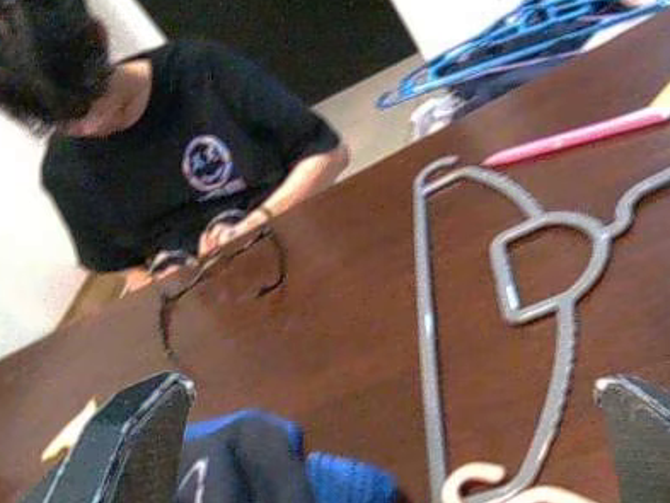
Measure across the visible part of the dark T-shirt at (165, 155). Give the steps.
Real size: about 39.4 cm
Edges: (69, 226), (271, 77)
Apparent size = sqrt((271 - 69)^2 + (226 - 77)^2) = 251 px
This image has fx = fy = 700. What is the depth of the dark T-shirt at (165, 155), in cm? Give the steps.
Depth = focal length * real size / apparent size = 700 * 39.4 / 251 = 109.9 cm
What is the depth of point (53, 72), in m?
0.874
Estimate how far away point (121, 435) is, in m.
0.085
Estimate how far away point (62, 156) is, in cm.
105.9
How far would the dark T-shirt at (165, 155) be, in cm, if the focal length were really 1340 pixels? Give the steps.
Depth = focal length * real size / apparent size = 1340 * 39.4 / 251 = 210.3 cm
